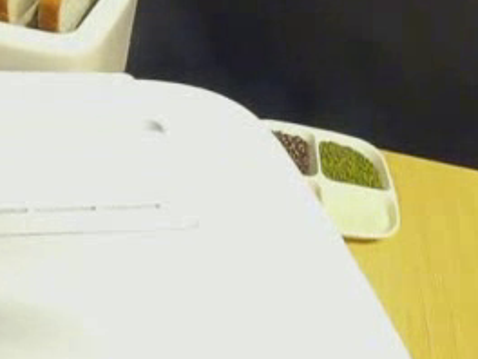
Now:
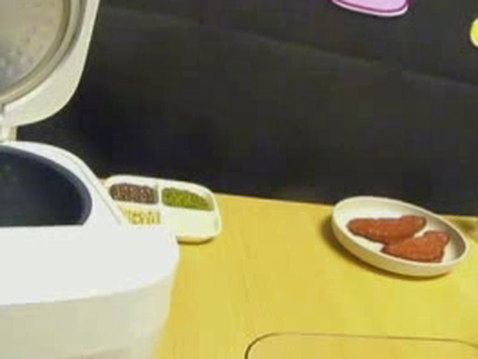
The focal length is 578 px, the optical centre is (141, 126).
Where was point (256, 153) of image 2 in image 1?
[437, 101]
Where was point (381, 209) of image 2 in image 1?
out of view
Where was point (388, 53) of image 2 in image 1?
out of view
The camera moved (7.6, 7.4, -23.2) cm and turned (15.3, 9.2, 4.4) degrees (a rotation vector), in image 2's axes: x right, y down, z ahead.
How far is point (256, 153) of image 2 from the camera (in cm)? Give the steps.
Match in image 1: (437, 101)
Lens distortion: too large to triangulate
Depth ≈ 92.9 cm
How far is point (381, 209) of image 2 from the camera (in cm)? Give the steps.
Match in image 1: out of view, so can't triangulate
Depth ≈ 84.5 cm
